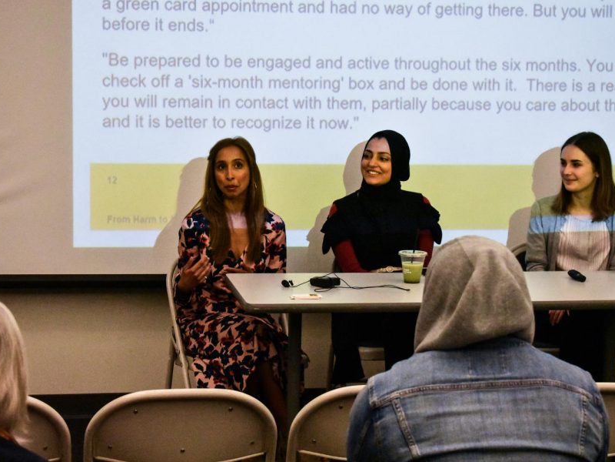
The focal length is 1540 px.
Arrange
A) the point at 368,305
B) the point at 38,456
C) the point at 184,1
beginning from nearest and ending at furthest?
the point at 38,456
the point at 368,305
the point at 184,1

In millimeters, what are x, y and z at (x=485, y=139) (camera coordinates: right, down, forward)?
(869, -445, 7500)

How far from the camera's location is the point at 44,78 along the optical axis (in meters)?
7.06

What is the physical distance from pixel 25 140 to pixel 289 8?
4.52 ft

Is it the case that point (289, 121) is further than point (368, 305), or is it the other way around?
point (289, 121)

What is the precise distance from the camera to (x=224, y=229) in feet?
21.0

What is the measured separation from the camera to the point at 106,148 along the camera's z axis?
7.12m

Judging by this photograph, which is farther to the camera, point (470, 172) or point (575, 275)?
point (470, 172)

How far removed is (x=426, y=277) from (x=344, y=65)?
4.47 meters

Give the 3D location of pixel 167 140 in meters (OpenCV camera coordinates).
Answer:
(-0.65, -0.42, 7.19)

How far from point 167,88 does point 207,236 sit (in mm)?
1040

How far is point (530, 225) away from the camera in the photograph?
699 centimetres

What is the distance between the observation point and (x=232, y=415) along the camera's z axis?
3.40m

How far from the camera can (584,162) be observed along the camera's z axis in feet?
22.6

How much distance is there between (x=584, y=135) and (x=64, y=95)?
238cm

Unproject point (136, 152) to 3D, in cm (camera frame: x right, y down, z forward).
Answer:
(-80, -37, 717)

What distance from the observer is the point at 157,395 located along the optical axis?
10.8ft

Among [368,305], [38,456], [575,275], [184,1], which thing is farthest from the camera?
[184,1]

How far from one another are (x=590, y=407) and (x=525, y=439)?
0.18m

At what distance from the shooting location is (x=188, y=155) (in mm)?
7241

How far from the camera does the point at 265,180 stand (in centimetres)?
742

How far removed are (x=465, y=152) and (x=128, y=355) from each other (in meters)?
1.94

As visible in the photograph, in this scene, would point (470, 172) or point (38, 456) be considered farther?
point (470, 172)
